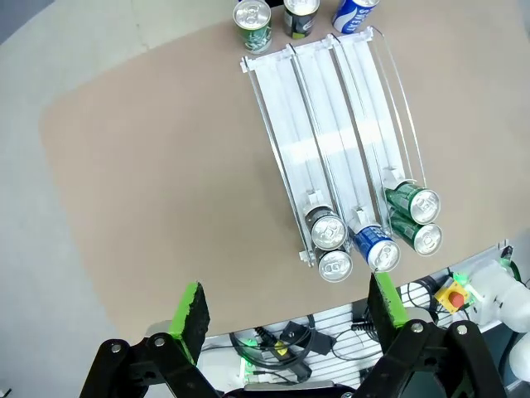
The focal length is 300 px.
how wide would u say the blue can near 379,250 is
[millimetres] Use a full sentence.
For the blue can near 379,250, the width is 48mm.

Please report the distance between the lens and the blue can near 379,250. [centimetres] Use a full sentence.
The distance between the lens and the blue can near 379,250 is 40.9cm.

